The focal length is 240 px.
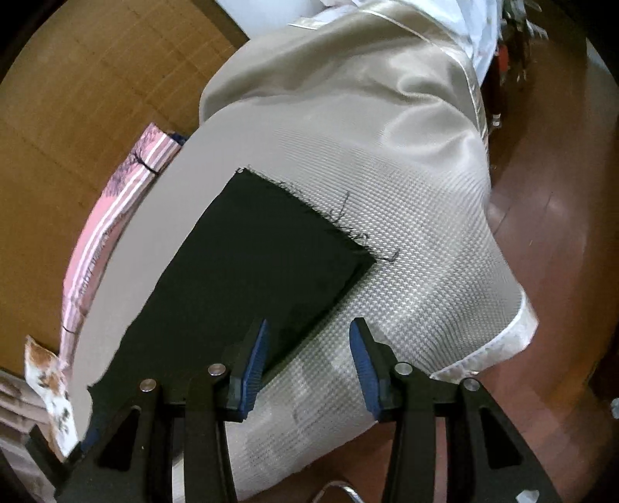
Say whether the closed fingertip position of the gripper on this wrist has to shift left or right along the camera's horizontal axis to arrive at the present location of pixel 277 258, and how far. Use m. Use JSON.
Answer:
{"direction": "left", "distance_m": 0.023}

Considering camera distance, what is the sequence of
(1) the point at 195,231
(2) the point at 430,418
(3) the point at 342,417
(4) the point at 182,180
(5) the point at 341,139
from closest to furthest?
(2) the point at 430,418
(3) the point at 342,417
(5) the point at 341,139
(1) the point at 195,231
(4) the point at 182,180

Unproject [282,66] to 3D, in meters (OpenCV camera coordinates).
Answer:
(-0.053, -0.413, 0.376)

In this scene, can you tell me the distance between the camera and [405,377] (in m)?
0.072

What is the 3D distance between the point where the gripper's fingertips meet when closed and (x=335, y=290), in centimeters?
2.8

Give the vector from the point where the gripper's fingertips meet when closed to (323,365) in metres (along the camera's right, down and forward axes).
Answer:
(0.008, 0.025, 0.002)

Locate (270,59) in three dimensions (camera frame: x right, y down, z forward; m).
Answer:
(-0.078, -0.426, 0.363)

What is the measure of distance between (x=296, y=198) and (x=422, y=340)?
0.142 metres

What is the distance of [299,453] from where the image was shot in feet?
0.391

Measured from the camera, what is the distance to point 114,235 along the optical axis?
1.484 ft

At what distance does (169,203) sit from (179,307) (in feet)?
0.737

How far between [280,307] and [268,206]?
93mm

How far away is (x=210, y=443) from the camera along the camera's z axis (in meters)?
0.045

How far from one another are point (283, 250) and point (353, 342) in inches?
3.52

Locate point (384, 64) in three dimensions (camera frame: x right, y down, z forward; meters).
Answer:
(0.143, -0.364, 0.309)

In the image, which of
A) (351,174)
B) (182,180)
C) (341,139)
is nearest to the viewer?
(351,174)

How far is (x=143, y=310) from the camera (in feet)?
0.846

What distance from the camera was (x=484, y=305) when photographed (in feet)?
0.386

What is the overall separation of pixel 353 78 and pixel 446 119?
21.3cm

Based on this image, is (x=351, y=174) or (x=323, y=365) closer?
(x=323, y=365)

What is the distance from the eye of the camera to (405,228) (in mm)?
139

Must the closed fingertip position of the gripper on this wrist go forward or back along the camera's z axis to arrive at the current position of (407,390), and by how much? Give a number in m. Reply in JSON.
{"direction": "back", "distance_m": 0.064}

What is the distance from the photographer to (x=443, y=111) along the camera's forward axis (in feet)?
0.805

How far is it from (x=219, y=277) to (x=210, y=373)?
5.39 inches

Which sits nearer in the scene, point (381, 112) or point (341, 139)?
point (341, 139)

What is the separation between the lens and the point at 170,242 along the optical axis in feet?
0.947

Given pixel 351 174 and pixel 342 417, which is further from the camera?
pixel 351 174
